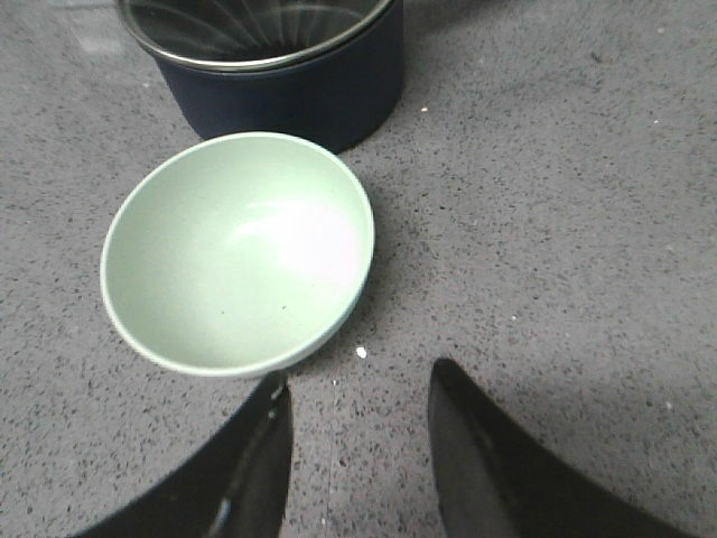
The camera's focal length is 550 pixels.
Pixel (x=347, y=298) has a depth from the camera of 0.250 m.
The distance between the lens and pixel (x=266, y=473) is 0.084 m.
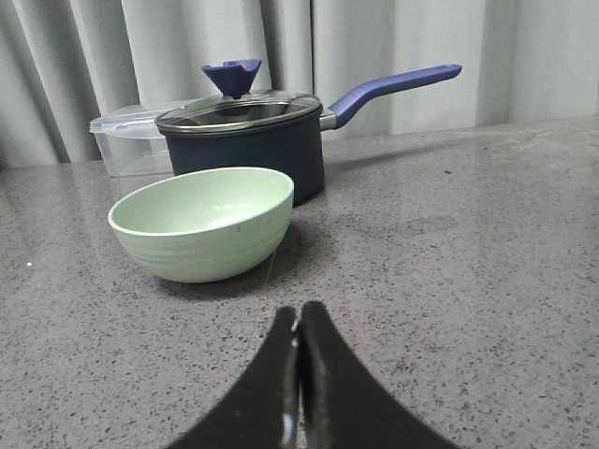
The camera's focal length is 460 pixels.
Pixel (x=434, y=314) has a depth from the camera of 0.271 m.
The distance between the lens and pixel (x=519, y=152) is 0.535 m.
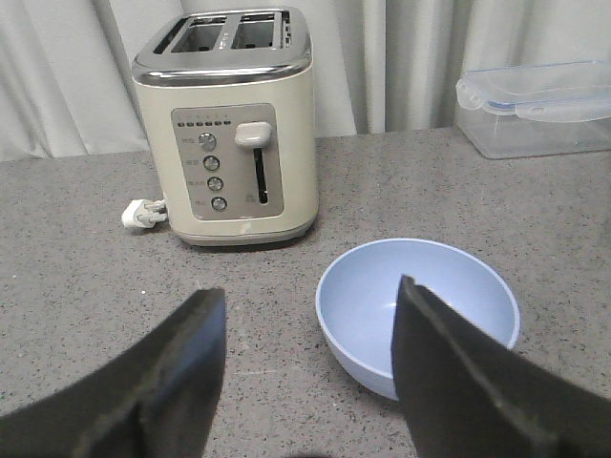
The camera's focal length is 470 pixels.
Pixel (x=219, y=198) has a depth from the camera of 0.417 m.
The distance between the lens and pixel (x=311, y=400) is 0.325 m.
